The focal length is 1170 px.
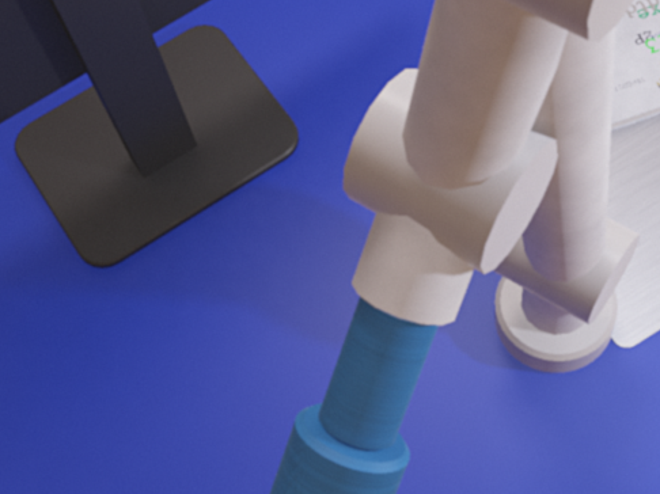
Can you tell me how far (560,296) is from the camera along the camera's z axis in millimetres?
806

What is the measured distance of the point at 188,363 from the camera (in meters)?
0.959

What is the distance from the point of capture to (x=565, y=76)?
0.481m

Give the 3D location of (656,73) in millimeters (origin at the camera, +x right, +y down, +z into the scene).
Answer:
(282, -150, 1012)

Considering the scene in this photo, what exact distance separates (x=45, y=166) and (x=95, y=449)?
26.4 cm

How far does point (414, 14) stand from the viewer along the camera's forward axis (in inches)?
42.65

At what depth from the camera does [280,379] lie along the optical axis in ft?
3.098

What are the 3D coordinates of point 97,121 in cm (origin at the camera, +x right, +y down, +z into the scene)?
(-20.9, -11.3, 105.7)

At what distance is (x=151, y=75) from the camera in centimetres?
92.1

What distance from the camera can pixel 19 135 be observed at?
41.69 inches

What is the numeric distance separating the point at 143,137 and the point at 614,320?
1.344 ft

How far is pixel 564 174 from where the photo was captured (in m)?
0.592

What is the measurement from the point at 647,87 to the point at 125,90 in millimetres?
442

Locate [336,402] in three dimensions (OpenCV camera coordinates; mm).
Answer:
(3, 78, 594)

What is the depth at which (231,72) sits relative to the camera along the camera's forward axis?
3.492 feet
